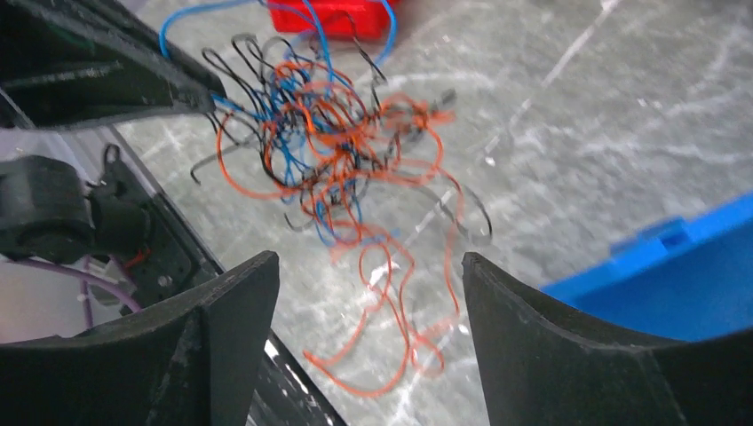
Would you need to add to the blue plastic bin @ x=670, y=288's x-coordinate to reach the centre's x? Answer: no
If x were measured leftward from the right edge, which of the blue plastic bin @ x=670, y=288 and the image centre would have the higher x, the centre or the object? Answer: the centre
